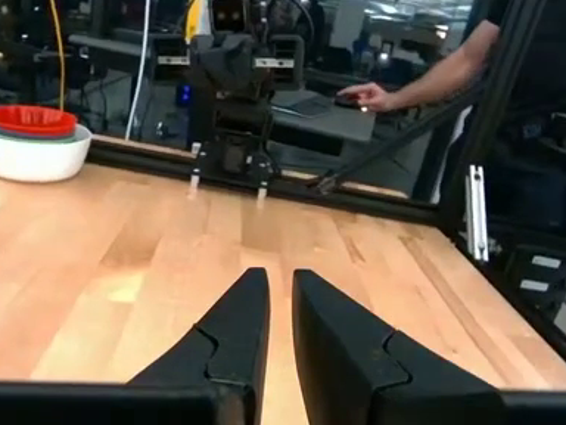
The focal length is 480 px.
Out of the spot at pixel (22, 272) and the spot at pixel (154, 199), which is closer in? The spot at pixel (22, 272), I think.
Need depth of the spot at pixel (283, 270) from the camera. Its depth is about 54.3 centimeters.
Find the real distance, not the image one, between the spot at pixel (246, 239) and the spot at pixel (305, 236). Around 9.1 centimeters.
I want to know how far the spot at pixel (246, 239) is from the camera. 59.9 centimeters, roughly.
